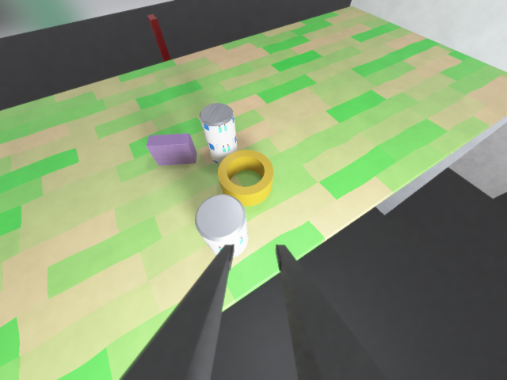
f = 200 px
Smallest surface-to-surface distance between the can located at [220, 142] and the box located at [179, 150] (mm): 34 mm
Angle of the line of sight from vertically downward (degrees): 31 degrees
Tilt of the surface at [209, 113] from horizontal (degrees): 0 degrees
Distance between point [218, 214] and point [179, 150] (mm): 222 mm
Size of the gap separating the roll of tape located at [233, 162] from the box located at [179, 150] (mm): 78 mm
